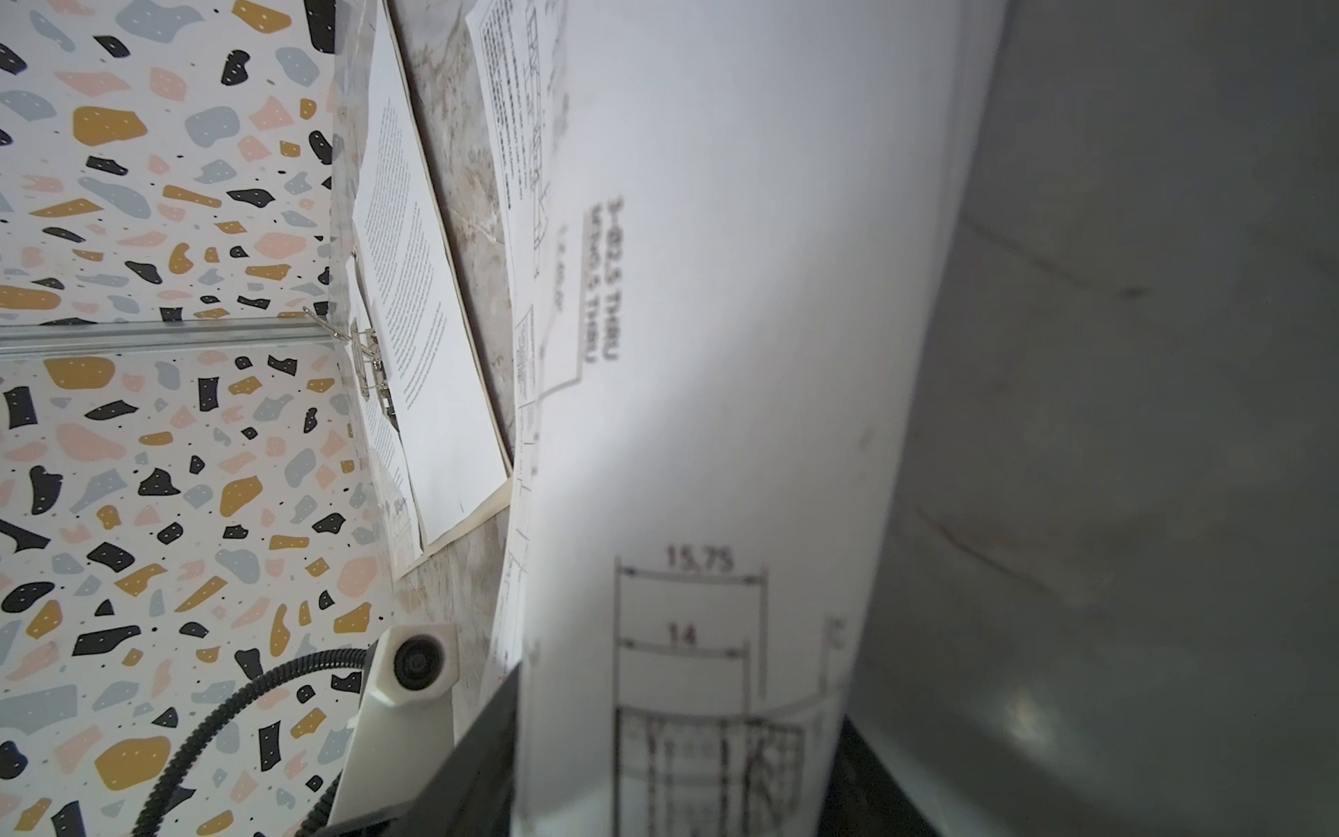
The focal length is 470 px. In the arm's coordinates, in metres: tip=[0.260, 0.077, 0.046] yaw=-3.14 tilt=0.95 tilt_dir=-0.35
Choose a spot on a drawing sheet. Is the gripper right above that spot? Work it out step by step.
Drawing sheet: pixel (443, 413)
Where the gripper would land: (759, 621)
Error right in the picture ≈ -0.256 m
Error up in the picture ≈ 0.011 m
Picture right, in the arm's axes = (cos(yaw), sin(yaw)) = (cos(-3.14), sin(-3.14)) = (-1.000, -0.002)
Picture up, in the arm's axes = (-sin(yaw), cos(yaw)) = (0.002, -1.000)
Move = error right × picture right + error up × picture up = -0.256 × (-1.000, -0.002) + 0.011 × (0.002, -1.000) = (0.256, -0.010) m
New position = tip + move = (0.260, 0.077) + (0.256, -0.010) = (0.516, 0.067) m
Distance to move = √(0.256² + (-0.010)²) = 0.256 m
Lined up (within 0.02 m)? 0.256 ≥ 0.02, so no
